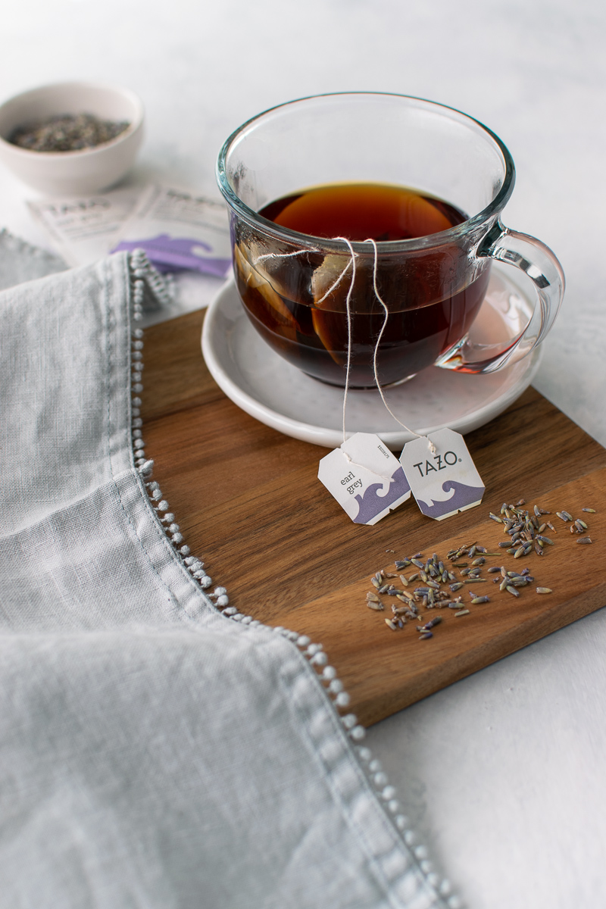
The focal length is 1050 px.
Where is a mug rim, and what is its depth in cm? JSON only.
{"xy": [358, 245], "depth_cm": 35.6}
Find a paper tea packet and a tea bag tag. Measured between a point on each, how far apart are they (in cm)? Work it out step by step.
Paper tea packet: pixel (180, 232), depth ~ 55.7 cm
Tea bag tag: pixel (364, 478), depth ~ 39.1 cm
Gap across the image ~ 15.4 cm
Depth gap = 55.7 - 39.1 = 16.6 cm
Straight-line distance = sqrt(gap across the image**2 + depth gap**2) = sqrt(15.4**2 + 16.6**2) = 22.6 cm
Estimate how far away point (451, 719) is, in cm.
34.8
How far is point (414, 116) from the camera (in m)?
0.437
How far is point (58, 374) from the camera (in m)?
0.422
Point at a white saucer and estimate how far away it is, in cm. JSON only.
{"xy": [365, 409], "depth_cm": 42.8}
